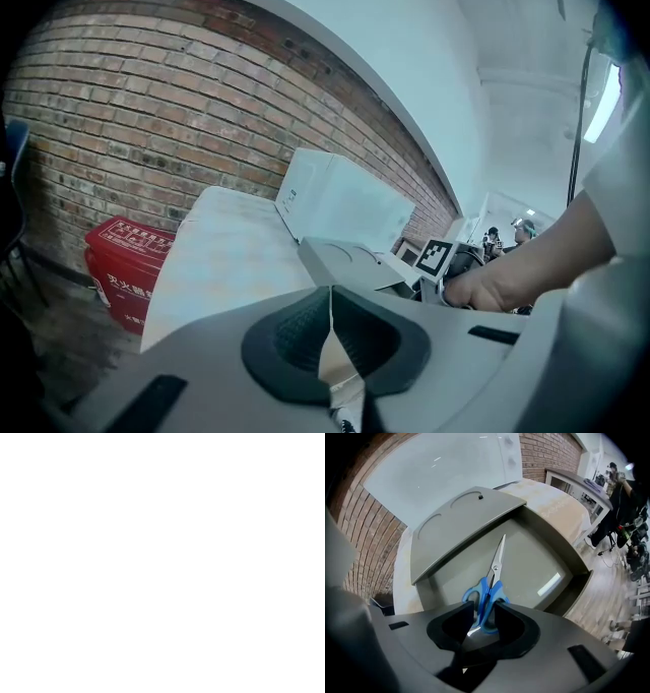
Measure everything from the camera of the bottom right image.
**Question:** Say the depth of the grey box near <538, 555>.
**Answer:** 10.9 cm

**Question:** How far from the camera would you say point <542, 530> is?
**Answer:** 10.5 cm

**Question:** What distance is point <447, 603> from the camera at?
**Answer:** 11.7 cm

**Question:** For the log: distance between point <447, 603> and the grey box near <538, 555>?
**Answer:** 17.4 cm

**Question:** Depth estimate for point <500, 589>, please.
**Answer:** 10.5 cm

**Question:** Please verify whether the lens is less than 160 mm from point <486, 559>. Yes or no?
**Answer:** Yes

